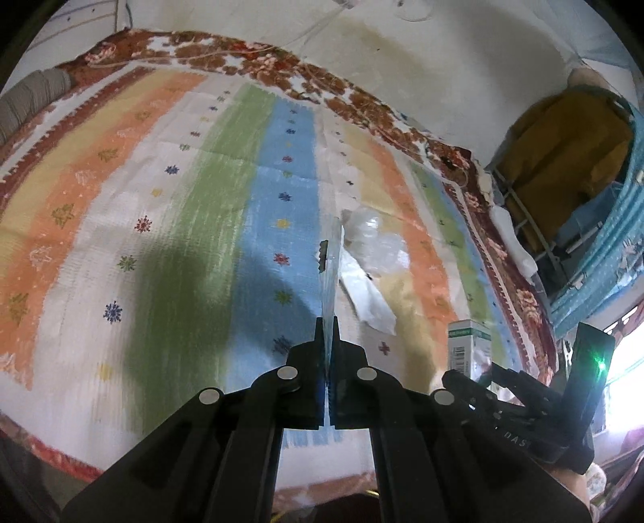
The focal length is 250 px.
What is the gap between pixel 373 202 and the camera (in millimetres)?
511

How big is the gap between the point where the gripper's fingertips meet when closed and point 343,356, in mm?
40

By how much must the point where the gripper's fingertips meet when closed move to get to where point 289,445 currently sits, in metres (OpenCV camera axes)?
(-0.036, 0.143, 0.066)

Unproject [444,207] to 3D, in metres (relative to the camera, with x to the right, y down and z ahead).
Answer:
(0.400, -0.198, 0.751)

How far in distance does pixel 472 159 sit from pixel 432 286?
3.617 feet

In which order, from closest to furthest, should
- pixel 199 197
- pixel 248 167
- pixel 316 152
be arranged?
pixel 199 197, pixel 248 167, pixel 316 152

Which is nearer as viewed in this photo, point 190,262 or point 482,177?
point 190,262

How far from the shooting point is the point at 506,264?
32.34 inches

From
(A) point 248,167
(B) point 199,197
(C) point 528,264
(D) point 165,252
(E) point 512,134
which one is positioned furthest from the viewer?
(E) point 512,134

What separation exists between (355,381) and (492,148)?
61.43 inches

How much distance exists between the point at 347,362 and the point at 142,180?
0.357m

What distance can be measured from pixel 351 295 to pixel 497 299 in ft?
1.851

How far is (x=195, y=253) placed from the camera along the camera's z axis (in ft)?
0.851

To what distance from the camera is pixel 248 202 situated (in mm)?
342

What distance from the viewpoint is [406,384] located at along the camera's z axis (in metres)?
0.303

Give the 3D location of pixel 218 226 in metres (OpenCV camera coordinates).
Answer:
(-0.138, -0.051, 0.295)

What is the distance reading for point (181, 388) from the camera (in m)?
0.178

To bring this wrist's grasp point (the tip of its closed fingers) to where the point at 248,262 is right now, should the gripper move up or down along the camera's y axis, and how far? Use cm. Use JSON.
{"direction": "up", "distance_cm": 3.9}

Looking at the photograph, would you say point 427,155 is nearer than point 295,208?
No

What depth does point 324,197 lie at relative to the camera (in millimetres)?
433

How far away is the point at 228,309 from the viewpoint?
24.7 cm

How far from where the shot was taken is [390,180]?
0.634 metres

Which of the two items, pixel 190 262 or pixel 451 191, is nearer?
pixel 190 262

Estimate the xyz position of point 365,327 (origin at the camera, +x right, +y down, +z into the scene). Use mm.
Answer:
(54, 83, 326)

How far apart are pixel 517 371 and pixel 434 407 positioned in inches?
26.91

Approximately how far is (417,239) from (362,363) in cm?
49.0

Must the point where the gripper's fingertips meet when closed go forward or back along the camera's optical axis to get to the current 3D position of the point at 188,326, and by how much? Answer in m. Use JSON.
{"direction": "forward", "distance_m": 0.084}
